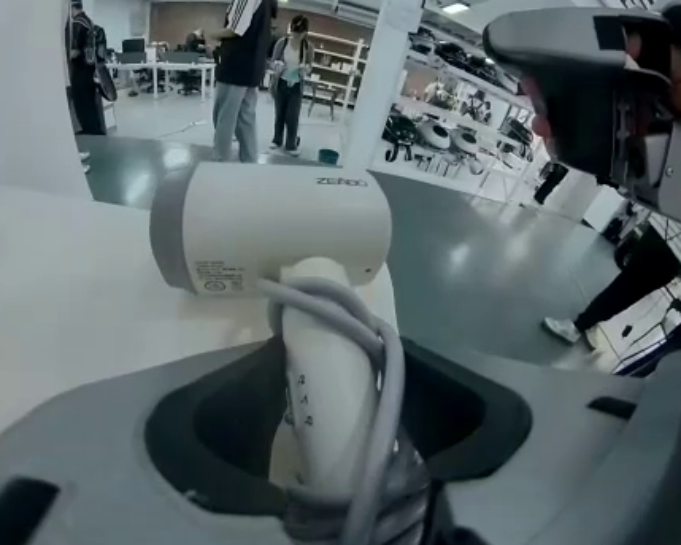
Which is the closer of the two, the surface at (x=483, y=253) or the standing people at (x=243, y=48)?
standing people at (x=243, y=48)
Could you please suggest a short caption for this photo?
Wrist-camera view of a busy workshop
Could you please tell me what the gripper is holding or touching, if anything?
A white and grey hair dryer
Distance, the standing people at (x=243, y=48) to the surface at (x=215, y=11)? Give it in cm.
502
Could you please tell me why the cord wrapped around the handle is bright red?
The cord wrapped around the handle is actually grey, not bright red.
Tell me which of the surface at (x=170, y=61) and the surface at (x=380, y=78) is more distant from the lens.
surface at (x=170, y=61)
